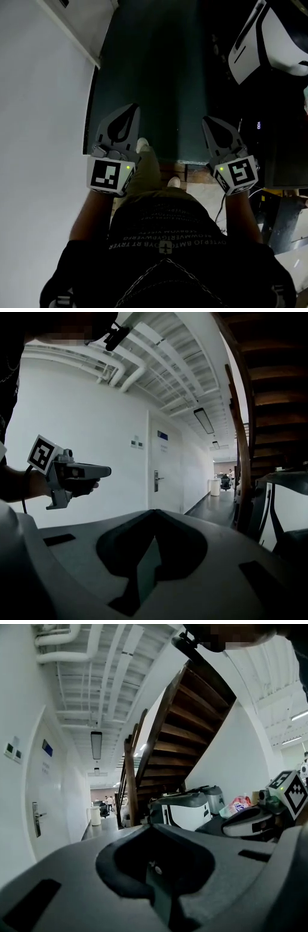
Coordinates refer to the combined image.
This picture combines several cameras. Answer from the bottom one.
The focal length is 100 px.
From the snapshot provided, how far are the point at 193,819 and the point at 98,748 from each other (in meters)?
2.268

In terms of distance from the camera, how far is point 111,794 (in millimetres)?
5500

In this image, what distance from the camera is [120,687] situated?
2.789 feet

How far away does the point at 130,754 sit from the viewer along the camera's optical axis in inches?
78.49

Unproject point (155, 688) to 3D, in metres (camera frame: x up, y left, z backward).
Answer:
(1.127, -0.025, -0.978)

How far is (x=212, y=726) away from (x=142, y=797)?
2.133 metres

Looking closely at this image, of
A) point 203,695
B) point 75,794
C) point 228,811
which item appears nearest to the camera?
point 228,811

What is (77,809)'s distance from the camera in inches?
86.46

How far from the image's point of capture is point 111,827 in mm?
3394

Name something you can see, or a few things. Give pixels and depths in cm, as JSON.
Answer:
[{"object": "dark wooden staircase", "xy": [187, 722], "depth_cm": 134.3}]

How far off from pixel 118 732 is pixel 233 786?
269.9 centimetres

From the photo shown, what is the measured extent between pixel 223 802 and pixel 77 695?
2.893 meters

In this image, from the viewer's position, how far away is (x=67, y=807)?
1.451m

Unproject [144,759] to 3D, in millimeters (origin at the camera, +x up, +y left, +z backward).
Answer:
(302, 152, -1570)

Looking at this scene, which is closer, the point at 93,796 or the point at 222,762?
the point at 222,762

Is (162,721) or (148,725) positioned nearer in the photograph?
(162,721)

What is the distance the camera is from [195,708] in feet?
4.063

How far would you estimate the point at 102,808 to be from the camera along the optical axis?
532.1 cm
